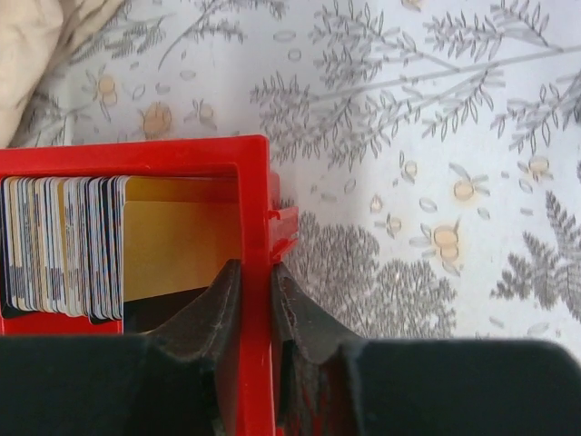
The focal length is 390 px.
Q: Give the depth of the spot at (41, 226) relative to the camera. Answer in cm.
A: 14.2cm
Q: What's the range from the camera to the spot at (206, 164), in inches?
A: 5.2in
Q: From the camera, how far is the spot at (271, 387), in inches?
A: 5.3in
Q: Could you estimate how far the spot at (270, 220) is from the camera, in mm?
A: 132mm
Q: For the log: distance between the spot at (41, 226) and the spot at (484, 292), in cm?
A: 19.9cm
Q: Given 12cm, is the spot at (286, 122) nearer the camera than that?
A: No
